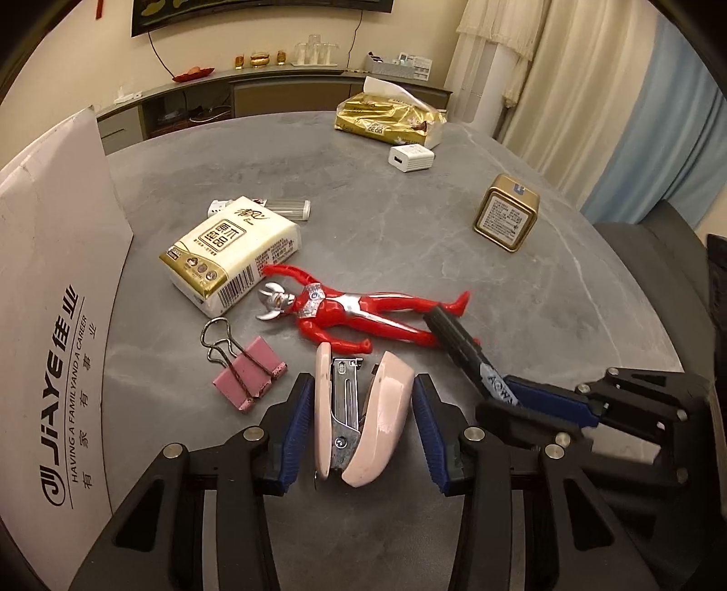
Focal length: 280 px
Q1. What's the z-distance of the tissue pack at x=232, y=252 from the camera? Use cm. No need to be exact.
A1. About 14 centimeters

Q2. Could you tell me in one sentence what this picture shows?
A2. A black gripper with blue pads is positioned around a pink stapler on a grey table, with a red and silver toy figure, a binder clip, a marker and several packages nearby.

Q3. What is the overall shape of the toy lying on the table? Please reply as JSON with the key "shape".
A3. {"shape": "humanoid"}

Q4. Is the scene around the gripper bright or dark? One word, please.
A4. Bright

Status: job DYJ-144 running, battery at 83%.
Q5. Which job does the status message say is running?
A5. The running job is DYJ-144.

